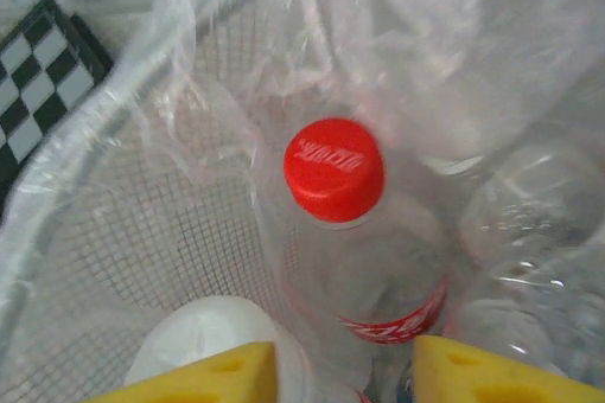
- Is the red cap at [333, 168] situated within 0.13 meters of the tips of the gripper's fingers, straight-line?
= yes
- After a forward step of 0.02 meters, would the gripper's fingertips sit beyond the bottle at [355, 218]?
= no
